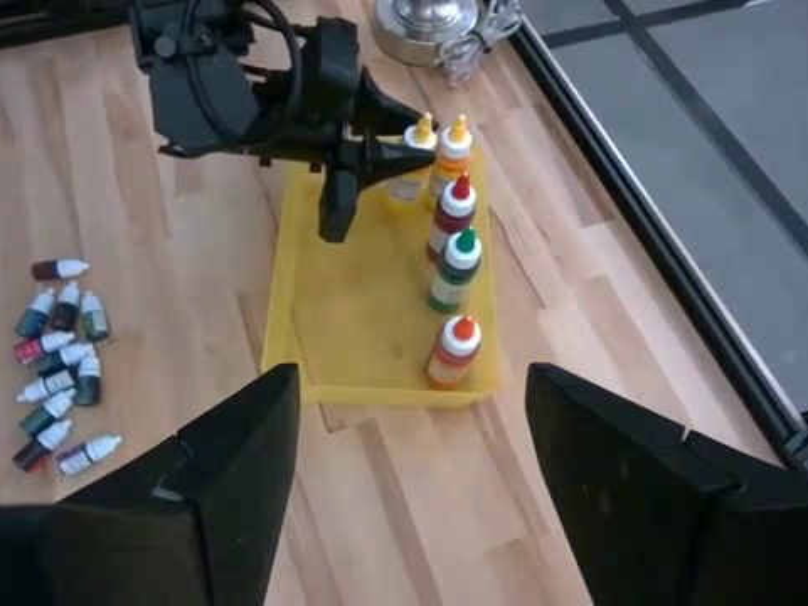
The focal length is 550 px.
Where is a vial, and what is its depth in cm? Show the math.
Location: (32, 320)
Edges: (25, 337), (49, 288)
Span in pixels = √((49 − 25)² + (337 − 288)²) = 55 px
True span ≈ 4.8 cm
Distance = focal length × true span ÷ span in pixels = 550 × 4.8 ÷ 55 = 48.0 cm
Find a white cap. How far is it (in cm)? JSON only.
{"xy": [69, 293], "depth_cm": 49.9}
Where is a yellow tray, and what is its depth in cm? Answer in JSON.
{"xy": [354, 322], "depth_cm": 51.0}
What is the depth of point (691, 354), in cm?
50.5
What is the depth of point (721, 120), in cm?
178.5
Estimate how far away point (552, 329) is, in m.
0.514
